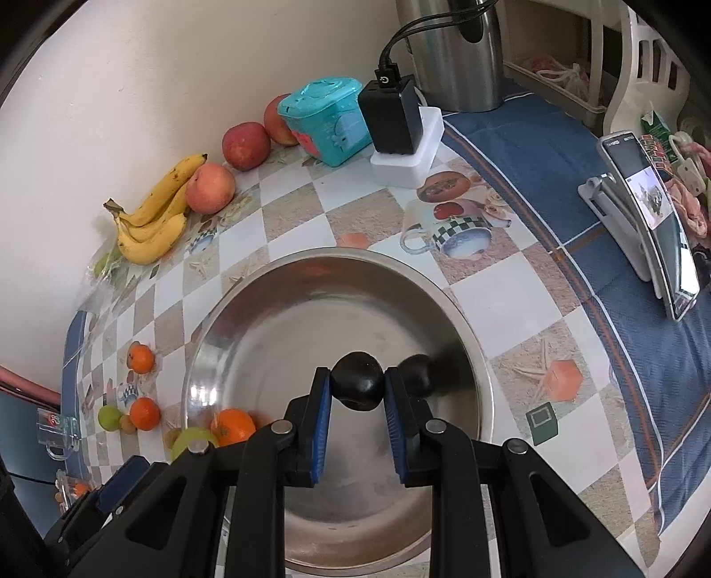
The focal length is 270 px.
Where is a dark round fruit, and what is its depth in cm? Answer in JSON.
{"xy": [356, 376], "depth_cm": 11.3}
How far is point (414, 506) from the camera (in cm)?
13.7
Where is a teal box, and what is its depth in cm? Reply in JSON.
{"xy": [322, 113], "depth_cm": 21.6}
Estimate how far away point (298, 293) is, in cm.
21.7
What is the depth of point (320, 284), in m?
0.210
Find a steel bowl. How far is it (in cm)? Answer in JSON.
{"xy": [314, 306], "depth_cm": 21.6}
